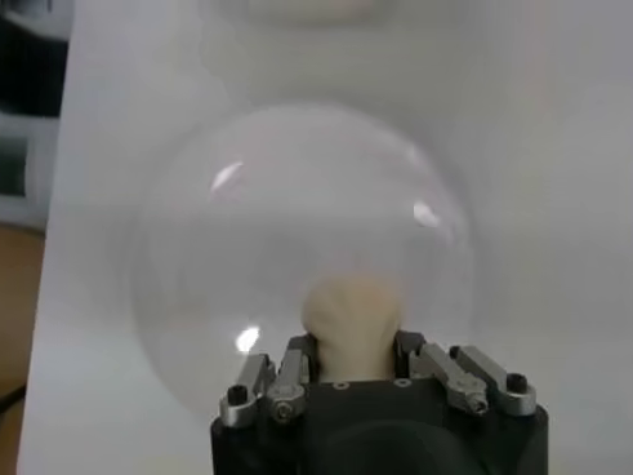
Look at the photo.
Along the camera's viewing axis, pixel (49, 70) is 885 mm out.
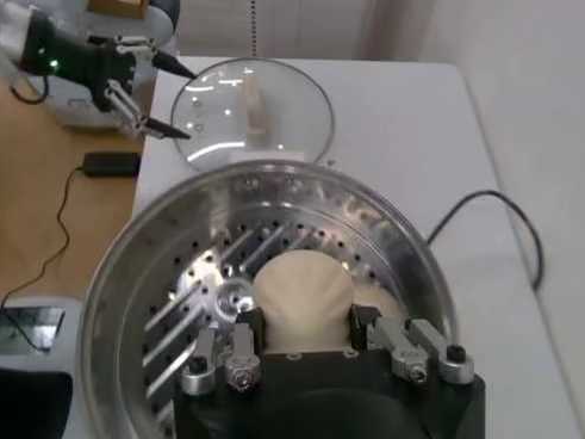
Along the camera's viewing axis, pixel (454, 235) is 615 mm out.
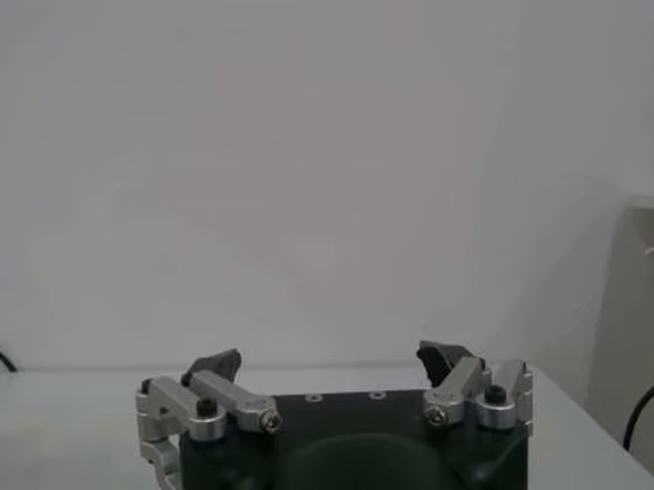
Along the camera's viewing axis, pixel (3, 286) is 596 mm out.
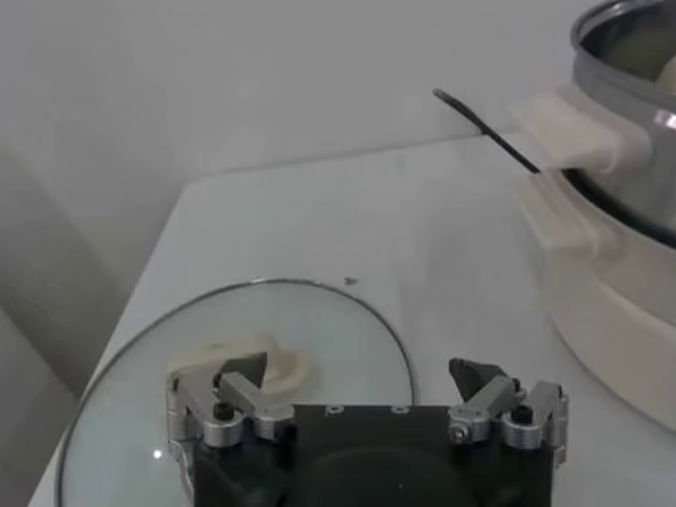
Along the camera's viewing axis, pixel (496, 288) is 432 mm out.
